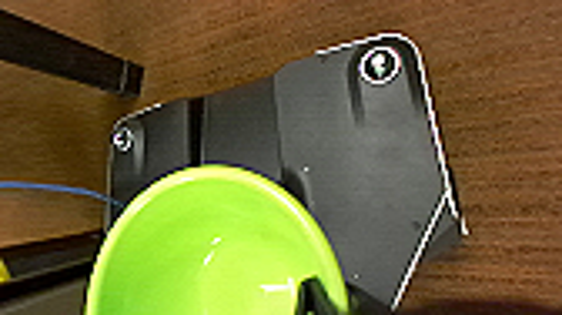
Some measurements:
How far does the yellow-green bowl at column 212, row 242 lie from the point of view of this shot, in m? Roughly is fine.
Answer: 0.17
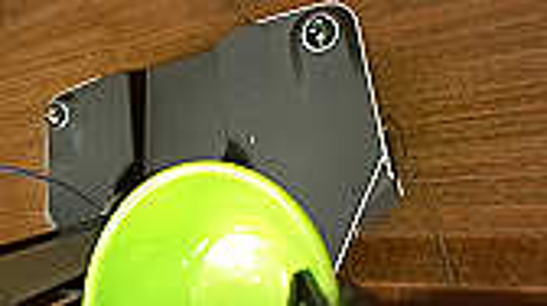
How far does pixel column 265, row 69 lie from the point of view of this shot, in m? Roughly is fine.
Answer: 0.46
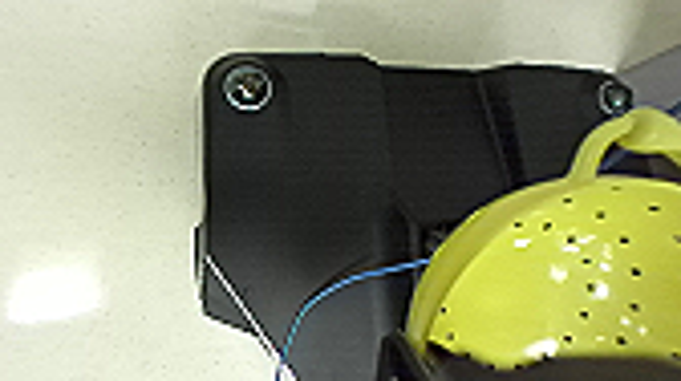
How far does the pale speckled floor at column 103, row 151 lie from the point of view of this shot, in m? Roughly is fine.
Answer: 0.66
